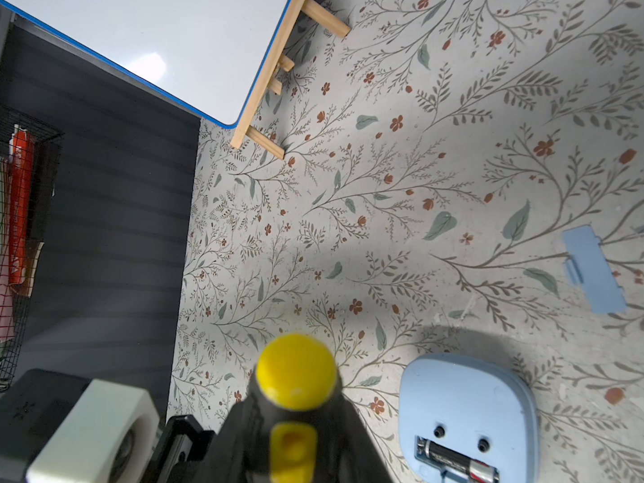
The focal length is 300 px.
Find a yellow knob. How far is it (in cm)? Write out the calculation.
Location: (295, 369)
Endpoints: (258, 362), (336, 382)
Span in the image = √((336 − 258)² + (382 − 362)²) = 81 px
True span ≈ 1.9 cm
Depth = focal length × true span ÷ span in the image = 300 × 1.9 ÷ 81 = 7.0 cm
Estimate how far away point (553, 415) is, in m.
0.220
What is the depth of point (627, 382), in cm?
19.8
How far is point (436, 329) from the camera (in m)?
0.287
